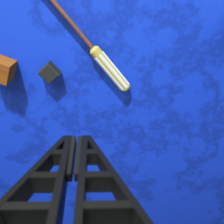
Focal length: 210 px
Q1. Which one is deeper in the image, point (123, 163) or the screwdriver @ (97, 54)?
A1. Point (123, 163)

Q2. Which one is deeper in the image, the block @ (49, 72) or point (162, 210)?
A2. Point (162, 210)

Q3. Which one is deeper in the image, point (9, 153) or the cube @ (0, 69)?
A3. Point (9, 153)

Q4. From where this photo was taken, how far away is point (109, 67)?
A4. Around 23.6 cm

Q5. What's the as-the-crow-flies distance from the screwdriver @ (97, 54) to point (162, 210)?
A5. Around 32.2 cm

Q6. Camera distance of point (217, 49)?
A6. Around 24.4 cm

